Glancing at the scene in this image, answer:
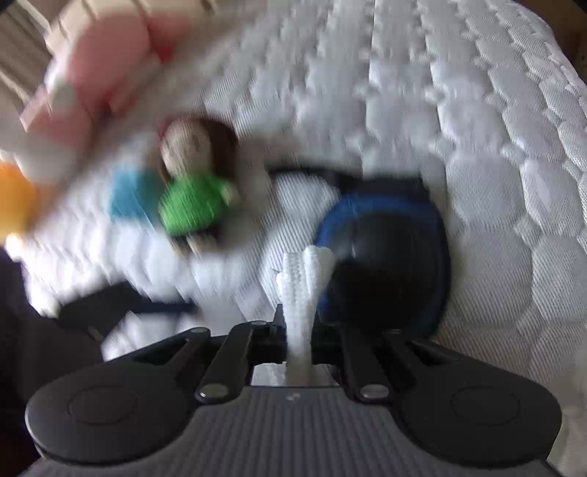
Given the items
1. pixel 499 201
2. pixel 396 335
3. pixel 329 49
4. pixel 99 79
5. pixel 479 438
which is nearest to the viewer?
pixel 479 438

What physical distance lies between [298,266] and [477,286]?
12.7 centimetres

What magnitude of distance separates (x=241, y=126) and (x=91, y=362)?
25.9cm

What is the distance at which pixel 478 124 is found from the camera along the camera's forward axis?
7.33 inches

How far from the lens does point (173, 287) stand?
23.6cm

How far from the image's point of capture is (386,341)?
0.266ft

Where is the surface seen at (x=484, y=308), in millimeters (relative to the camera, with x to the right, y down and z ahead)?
(128, 40, 149)

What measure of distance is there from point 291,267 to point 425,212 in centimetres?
9.9

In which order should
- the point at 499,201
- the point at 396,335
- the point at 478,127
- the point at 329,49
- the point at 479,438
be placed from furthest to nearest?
1. the point at 329,49
2. the point at 478,127
3. the point at 499,201
4. the point at 396,335
5. the point at 479,438

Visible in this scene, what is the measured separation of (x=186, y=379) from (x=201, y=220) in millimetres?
166

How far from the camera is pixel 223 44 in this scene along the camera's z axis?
358mm

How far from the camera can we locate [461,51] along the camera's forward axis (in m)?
0.21

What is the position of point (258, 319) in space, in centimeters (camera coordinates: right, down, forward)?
(-2.7, 5.2, 20.0)

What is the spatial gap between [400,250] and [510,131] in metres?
0.17

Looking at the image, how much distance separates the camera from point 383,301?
0.507 ft

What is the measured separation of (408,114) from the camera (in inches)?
8.35

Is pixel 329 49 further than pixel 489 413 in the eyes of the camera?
Yes

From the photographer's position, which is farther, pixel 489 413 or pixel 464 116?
pixel 464 116

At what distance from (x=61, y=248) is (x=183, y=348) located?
0.44 metres

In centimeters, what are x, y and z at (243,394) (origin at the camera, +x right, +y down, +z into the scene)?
(-1.2, 3.3, 5.6)

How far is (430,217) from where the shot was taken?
16.0 centimetres

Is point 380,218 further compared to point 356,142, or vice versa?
point 356,142

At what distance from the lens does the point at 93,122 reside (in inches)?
14.92
